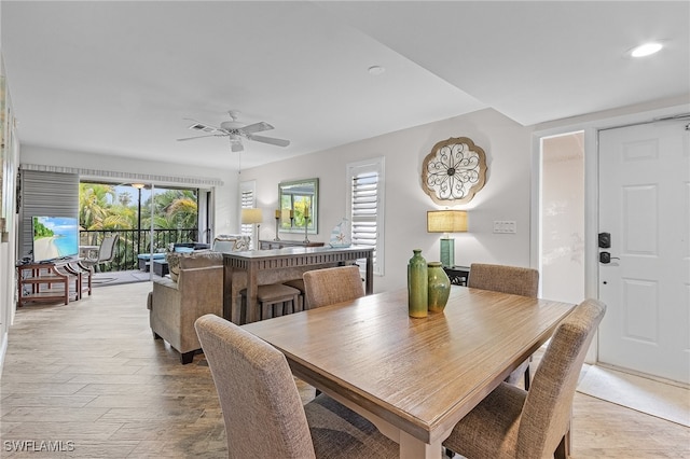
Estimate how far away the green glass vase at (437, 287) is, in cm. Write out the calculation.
Edges: (438, 262), (439, 313)
Actual size: about 25.2 cm
Apparent size = sqrt((439 - 438)^2 + (313 - 262)^2) = 51 px
Focal length: about 340 px
Depth = focal length * actual size / apparent size = 340 * 25.2 / 51 = 168.0 cm
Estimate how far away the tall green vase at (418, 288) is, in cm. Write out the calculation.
Edges: (417, 249), (417, 318)
Actual size: about 32.9 cm
Apparent size = 318 - 249 = 69 px
Depth = focal length * actual size / apparent size = 340 * 32.9 / 69 = 162.1 cm
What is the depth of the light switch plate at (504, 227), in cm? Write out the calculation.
Edges: (493, 227), (516, 227)
Actual size: about 23.8 cm
Apparent size = 516 - 493 = 23 px
Depth = focal length * actual size / apparent size = 340 * 23.8 / 23 = 351.8 cm
